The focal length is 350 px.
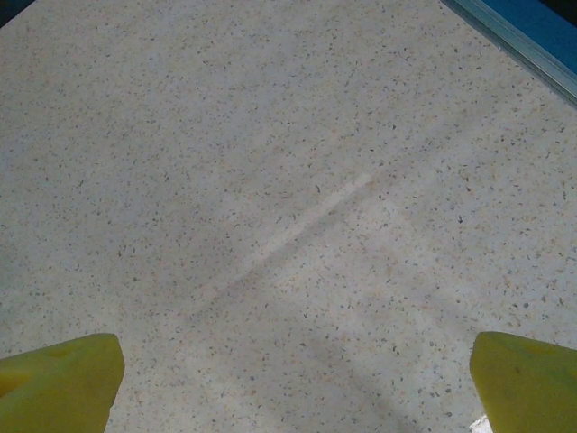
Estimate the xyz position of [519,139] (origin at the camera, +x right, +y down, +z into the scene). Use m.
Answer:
(0.188, -0.066, 0.286)

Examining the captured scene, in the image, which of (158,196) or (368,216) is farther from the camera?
(158,196)

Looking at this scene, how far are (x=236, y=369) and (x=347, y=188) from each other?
0.589 feet

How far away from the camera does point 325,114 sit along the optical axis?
0.330 m

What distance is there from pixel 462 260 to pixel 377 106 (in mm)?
152

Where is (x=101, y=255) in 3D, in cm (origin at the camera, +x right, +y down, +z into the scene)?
(-18.6, 3.5, 34.7)

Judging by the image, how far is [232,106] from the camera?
0.355 metres

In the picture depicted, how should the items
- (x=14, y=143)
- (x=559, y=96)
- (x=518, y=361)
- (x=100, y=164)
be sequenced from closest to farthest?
(x=518, y=361) → (x=559, y=96) → (x=100, y=164) → (x=14, y=143)

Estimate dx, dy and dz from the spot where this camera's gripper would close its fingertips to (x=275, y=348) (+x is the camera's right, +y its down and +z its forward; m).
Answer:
(-0.013, 0.071, 0.196)

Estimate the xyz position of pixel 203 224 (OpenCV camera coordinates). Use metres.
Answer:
(-0.081, 0.004, 0.331)

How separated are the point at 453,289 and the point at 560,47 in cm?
23.0

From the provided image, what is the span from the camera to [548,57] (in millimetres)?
300

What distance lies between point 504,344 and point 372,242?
213 millimetres

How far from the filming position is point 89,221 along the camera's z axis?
1.180 ft

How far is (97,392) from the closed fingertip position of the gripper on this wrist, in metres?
0.048

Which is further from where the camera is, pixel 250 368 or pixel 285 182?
pixel 285 182

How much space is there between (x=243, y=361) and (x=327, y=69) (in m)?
0.278

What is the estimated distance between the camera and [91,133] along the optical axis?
38.7cm

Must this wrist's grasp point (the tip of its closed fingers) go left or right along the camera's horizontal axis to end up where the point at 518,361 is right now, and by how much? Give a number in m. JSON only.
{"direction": "right", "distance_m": 0.048}

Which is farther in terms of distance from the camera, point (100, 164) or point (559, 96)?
point (100, 164)

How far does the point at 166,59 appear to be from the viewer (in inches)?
15.31

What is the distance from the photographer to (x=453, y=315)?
266mm

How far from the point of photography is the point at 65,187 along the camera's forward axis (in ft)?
1.238

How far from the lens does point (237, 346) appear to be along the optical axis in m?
0.297

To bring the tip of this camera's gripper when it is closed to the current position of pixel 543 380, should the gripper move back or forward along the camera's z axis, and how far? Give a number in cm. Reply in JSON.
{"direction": "back", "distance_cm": 2.5}

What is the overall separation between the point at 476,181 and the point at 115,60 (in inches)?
15.88

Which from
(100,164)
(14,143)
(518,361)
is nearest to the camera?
(518,361)
